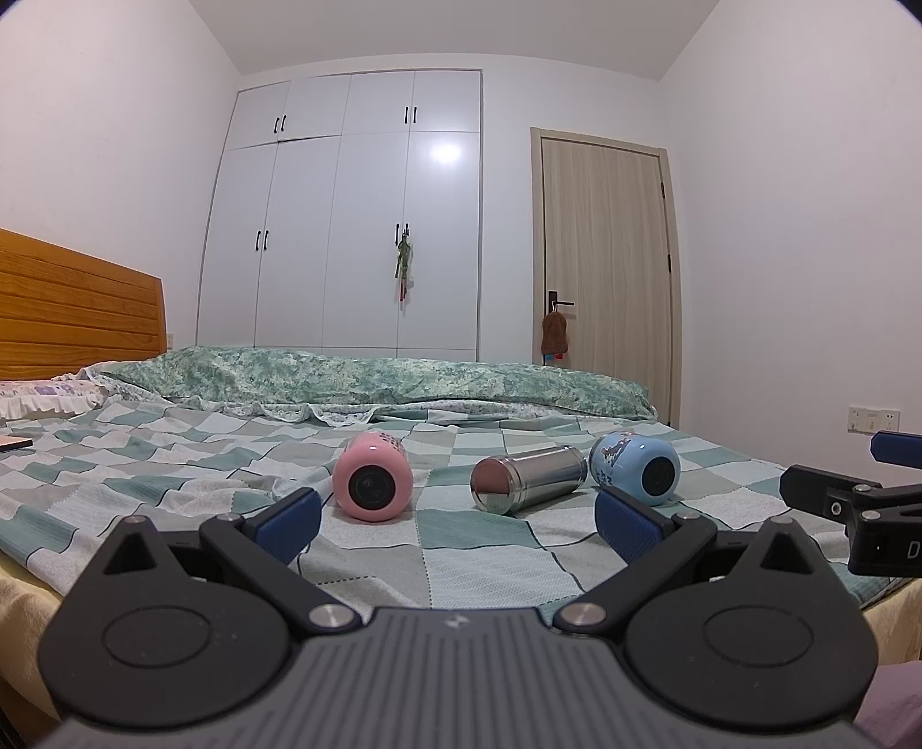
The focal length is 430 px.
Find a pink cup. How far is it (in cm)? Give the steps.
Pixel: (373, 485)
Edge pixels: (332, 480), (411, 473)
Apparent span = √((411 − 332)² + (480 − 473)²) = 79 px
Actual span ≈ 7.8 cm
Depth = focal length × actual span / apparent span = 430 × 7.8 / 79 = 42.5 cm
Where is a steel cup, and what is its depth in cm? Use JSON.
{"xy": [528, 477], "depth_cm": 44.0}
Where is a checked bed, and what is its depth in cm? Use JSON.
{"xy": [173, 461], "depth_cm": 53.8}
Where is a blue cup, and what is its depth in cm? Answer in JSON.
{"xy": [637, 468], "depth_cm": 44.3}
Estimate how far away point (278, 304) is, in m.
2.281
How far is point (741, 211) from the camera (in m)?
1.687
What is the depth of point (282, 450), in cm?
65.8
